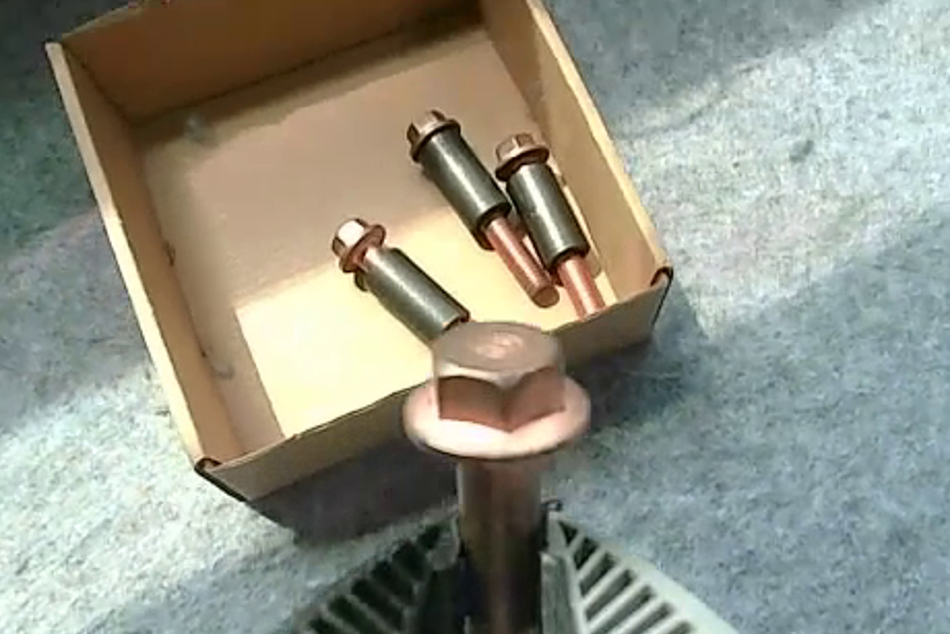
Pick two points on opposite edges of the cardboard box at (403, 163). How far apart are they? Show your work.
Physical span ≈ 15.3 cm
Endpoints: (124, 279), (584, 88)
Span in pixels = sqrt((584 - 124)^2 + (279 - 88)^2) = 498 px
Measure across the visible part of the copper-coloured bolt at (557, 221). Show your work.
Physical span ≈ 1.7 cm
Endpoints: (531, 235), (575, 212)
Span in pixels = sqrt((575 - 531)^2 + (235 - 212)^2) = 50 px
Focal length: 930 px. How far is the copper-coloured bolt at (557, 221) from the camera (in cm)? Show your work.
Distance = focal length * physical span / span in pixels = 930 * 1.7 / 50 = 31.6 cm
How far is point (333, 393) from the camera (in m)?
0.319
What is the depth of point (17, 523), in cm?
30.8
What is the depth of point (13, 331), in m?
0.328
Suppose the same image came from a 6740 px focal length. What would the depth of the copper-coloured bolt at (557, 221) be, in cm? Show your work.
Distance = focal length * physical span / span in pixels = 6740 * 1.7 / 50 = 229.2 cm
